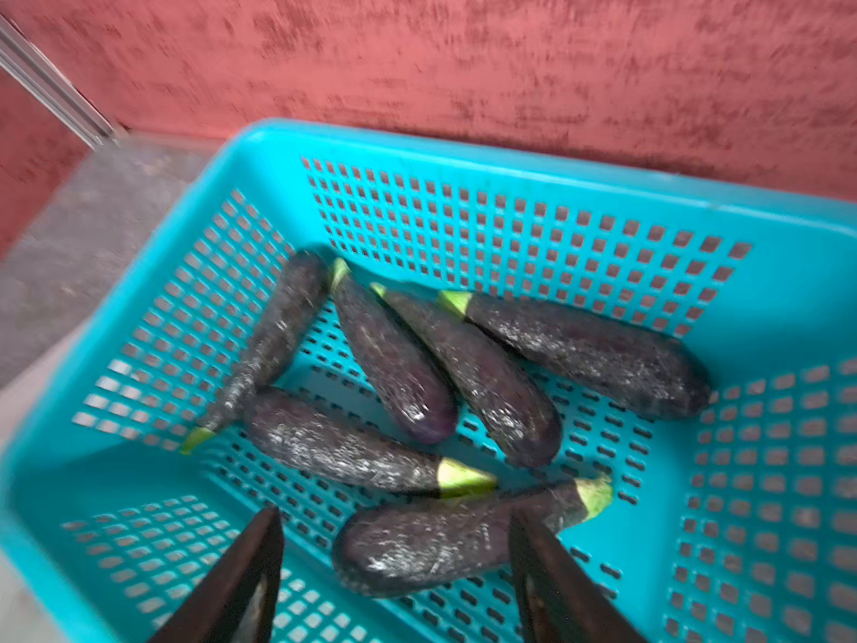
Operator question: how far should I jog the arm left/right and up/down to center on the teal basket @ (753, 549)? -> Right: 14.0 cm; down: 5.1 cm.
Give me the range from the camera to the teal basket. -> 14.4 cm.
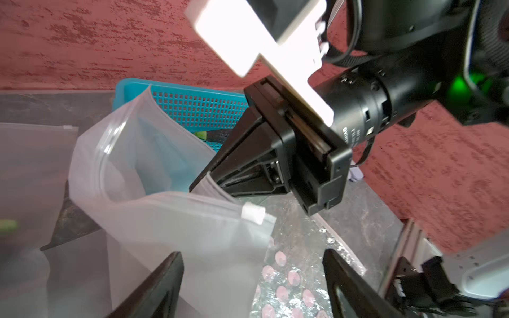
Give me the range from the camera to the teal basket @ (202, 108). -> 44.5 cm.
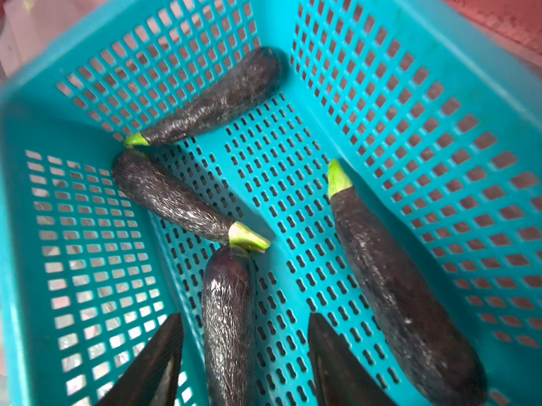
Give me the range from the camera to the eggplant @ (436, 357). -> 12.7 cm.
